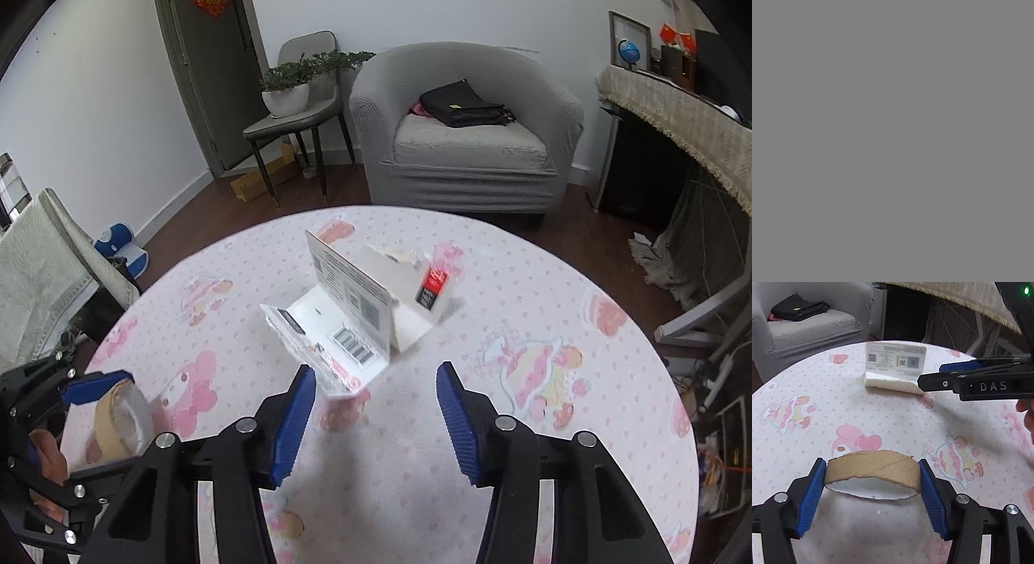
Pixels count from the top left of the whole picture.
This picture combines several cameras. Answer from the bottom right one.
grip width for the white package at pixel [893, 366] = 7.4 centimeters.
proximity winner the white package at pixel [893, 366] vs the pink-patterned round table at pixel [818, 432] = The pink-patterned round table.
